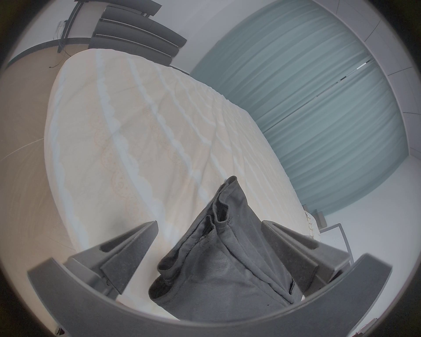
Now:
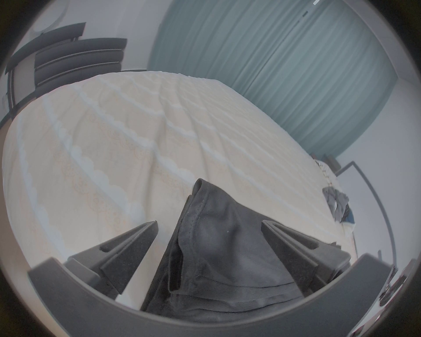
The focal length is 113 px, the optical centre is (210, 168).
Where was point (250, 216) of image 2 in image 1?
[253, 213]
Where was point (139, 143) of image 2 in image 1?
[201, 138]
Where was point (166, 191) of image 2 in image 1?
[212, 174]
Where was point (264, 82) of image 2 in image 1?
[284, 128]
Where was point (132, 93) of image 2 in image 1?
[195, 98]
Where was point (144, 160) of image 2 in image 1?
[204, 150]
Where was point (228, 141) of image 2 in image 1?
[247, 164]
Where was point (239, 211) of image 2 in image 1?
[248, 206]
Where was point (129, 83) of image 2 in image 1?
[192, 88]
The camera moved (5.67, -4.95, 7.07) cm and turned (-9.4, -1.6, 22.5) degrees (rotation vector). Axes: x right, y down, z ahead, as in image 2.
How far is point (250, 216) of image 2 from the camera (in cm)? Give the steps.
In image 1: (253, 213)
Lens distortion: small
Corrected for the turn = (253, 213) rotated by (9.4, 1.6, -22.5) degrees = (265, 174)
Shift in y = 174 - 216 = -42 px
Pixels from centre = 174 - 168 = 6 px
Depth = (focal length * move down - pixels from centre * move ahead) / shift = (113 * (-4.95) - 6 * 7.07) / (-42) = (-559.35 - 42.42) / (-42) = -601.77 / (-42) = 14.3 cm
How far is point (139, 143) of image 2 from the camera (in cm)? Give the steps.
In image 1: (201, 138)
Lens distortion: too large to triangulate
Depth by eye ≈ 13.6 cm
